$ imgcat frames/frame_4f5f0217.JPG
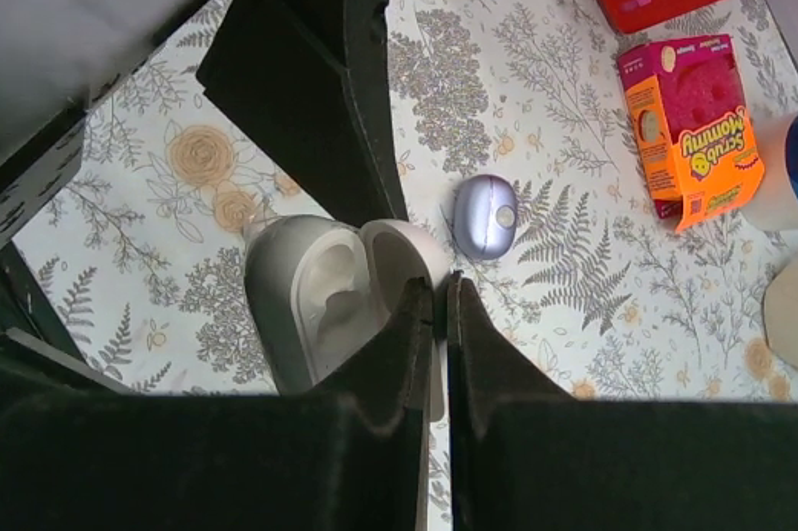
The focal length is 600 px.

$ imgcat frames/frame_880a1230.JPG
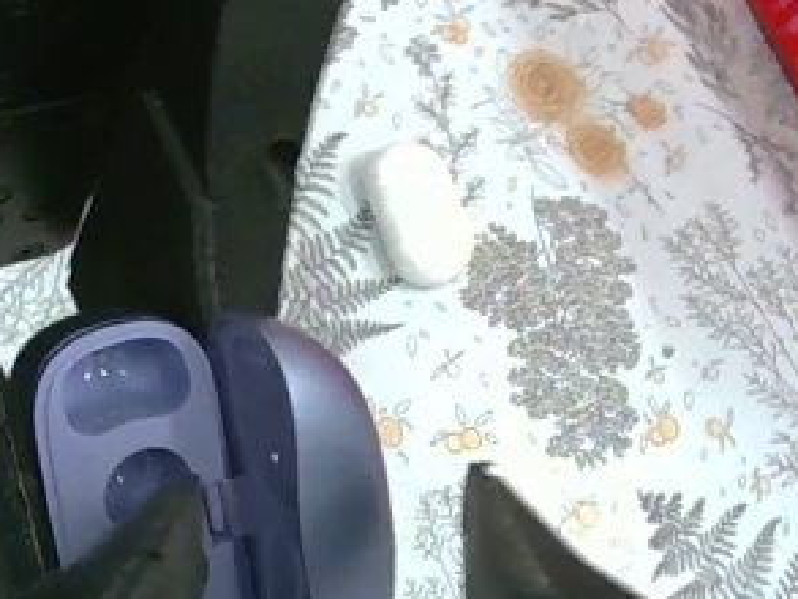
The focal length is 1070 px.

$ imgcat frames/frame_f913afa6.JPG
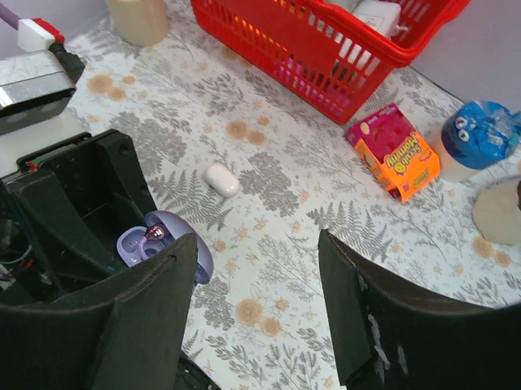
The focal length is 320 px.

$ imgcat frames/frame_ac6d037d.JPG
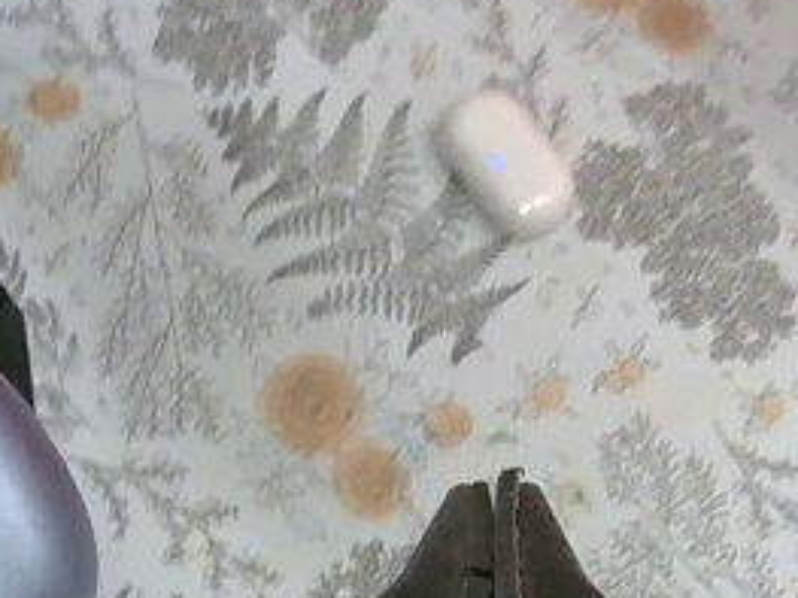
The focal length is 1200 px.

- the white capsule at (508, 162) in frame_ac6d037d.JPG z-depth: 49.8 cm
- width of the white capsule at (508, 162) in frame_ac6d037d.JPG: 4.0 cm
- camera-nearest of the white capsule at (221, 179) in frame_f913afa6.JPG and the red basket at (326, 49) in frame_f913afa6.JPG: the red basket
